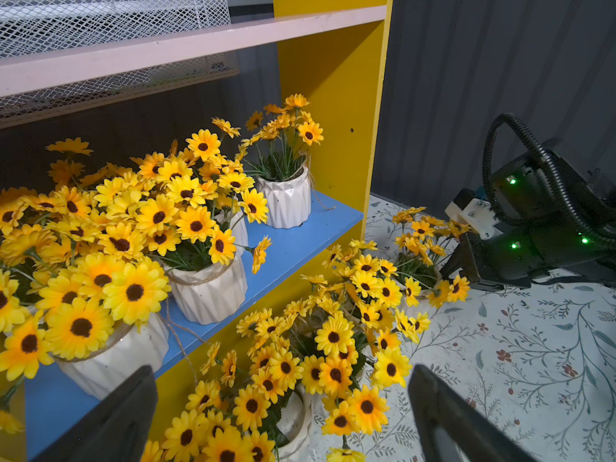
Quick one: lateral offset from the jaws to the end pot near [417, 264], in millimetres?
210 millimetres to the right
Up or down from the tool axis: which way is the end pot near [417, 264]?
down
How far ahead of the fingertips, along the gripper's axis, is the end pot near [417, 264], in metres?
0.272 metres
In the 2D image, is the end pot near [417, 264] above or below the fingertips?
above
